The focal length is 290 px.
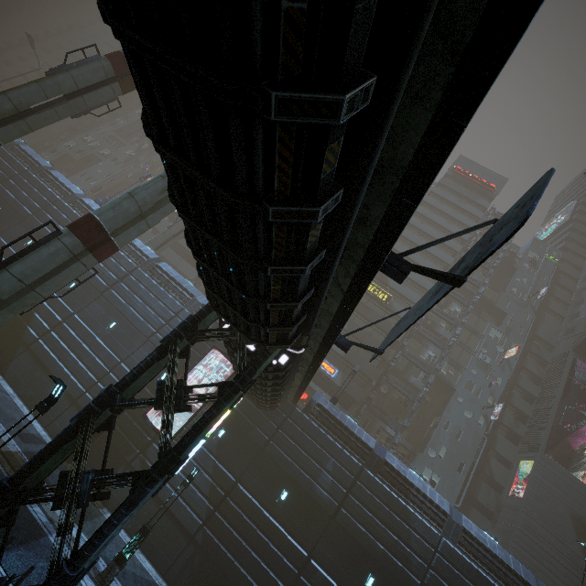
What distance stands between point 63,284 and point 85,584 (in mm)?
12597

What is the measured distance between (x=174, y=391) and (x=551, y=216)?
89.3 metres

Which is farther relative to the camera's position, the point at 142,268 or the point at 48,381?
the point at 142,268

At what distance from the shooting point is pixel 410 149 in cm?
393

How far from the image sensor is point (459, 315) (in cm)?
4109

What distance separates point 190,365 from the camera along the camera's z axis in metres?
22.2

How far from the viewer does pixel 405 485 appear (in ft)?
65.8

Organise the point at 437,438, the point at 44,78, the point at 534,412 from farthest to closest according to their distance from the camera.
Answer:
the point at 534,412 → the point at 437,438 → the point at 44,78

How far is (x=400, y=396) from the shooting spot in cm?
3644

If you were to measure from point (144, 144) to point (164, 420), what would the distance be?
202 feet

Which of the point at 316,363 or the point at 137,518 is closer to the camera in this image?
the point at 316,363

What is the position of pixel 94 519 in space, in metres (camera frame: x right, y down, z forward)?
(-10.87, 12.42, 16.06)

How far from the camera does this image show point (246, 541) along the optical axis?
17672mm

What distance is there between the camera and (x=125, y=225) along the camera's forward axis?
13984mm

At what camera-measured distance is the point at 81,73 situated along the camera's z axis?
17703 mm

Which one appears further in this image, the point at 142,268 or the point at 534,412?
the point at 534,412

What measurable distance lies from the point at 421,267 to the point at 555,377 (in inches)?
1796

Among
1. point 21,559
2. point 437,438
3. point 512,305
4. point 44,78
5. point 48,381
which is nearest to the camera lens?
point 21,559

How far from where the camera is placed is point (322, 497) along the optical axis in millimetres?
18875

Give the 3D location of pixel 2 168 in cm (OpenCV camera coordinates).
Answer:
(-2997, -1279, 3020)

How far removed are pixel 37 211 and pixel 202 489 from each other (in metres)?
29.0

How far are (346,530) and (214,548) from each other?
7.98m

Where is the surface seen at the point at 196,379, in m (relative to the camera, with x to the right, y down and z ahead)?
(-7.17, 6.42, 21.75)
